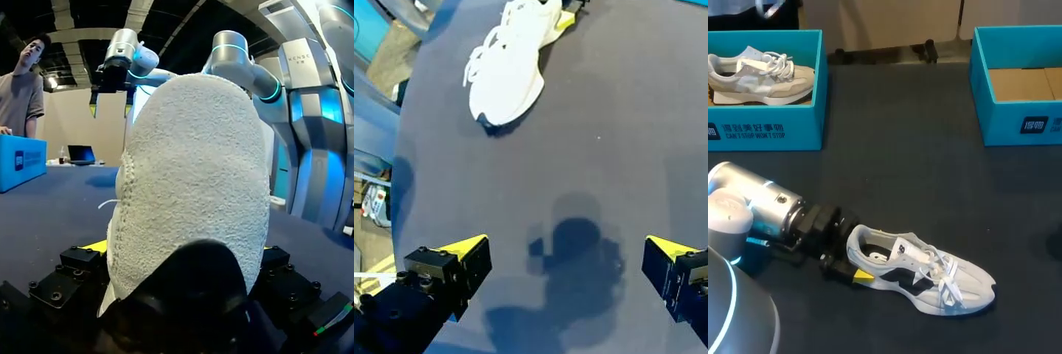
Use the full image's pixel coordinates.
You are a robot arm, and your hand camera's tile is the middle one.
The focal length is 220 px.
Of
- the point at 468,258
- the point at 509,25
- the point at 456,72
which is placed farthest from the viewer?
the point at 456,72

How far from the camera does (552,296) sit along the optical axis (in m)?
0.289

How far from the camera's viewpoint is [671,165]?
0.275 meters

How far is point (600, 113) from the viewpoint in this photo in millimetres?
310

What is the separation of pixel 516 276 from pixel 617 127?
274 millimetres

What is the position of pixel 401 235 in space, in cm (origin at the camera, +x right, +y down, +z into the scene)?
(-25.9, 11.7, 36.1)

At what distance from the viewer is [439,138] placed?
14.42 inches

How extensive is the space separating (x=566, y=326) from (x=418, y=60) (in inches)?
24.55

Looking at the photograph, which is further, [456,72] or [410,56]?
[410,56]

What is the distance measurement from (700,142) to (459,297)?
37.1 cm

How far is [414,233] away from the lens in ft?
1.162

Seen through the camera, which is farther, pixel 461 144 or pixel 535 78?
pixel 461 144

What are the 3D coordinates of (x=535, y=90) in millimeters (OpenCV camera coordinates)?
(3, -132, 314)

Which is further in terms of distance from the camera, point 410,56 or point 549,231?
point 410,56

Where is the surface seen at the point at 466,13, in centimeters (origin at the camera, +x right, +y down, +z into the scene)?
(-18.6, -40.3, 41.7)

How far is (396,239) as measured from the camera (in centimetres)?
36.3

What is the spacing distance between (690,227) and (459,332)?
43.9cm

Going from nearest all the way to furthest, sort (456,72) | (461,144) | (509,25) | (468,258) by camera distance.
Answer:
(468,258) → (509,25) → (461,144) → (456,72)

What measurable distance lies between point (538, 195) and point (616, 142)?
14.0 cm

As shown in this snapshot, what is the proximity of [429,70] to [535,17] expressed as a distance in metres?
0.274

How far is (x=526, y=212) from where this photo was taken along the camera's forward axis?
31.4 centimetres

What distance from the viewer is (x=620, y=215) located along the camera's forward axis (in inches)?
11.17

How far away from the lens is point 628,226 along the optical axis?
0.279m
